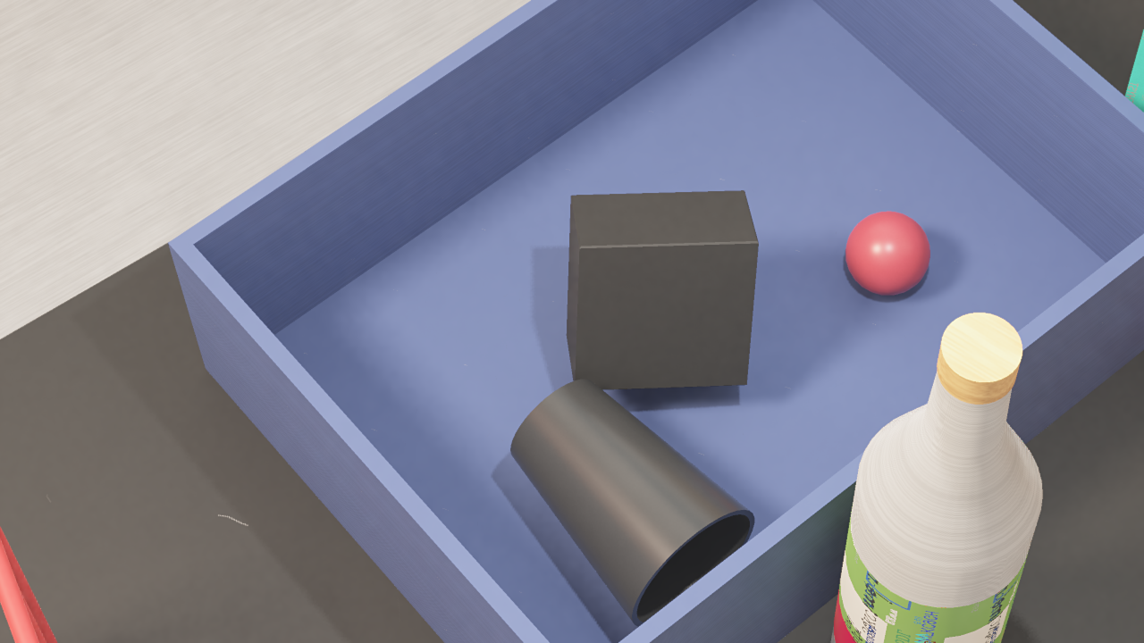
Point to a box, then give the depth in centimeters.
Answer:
[660,288], 121.1 centimeters

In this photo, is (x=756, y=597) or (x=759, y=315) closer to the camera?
(x=756, y=597)

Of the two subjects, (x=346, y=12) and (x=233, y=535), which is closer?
(x=233, y=535)

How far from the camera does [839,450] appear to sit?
4.147 feet

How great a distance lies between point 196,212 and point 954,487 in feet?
4.283

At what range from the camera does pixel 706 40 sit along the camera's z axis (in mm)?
1394

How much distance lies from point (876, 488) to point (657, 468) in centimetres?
17.1

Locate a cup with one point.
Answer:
[627,497]

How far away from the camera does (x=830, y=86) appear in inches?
54.20

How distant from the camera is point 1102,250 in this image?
4.302 feet

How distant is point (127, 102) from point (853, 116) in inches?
41.74

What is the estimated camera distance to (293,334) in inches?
51.39

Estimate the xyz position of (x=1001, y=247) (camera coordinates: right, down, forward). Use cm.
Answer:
(22.3, -3.8, 132.2)

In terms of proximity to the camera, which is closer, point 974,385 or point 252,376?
point 974,385

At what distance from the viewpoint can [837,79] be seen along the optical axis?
4.525ft

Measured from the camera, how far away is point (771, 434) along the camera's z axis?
1.270 meters

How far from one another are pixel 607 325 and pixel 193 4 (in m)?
1.198

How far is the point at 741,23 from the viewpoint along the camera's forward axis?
4.592ft

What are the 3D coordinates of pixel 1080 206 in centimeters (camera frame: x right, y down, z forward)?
(26.0, -5.9, 130.3)
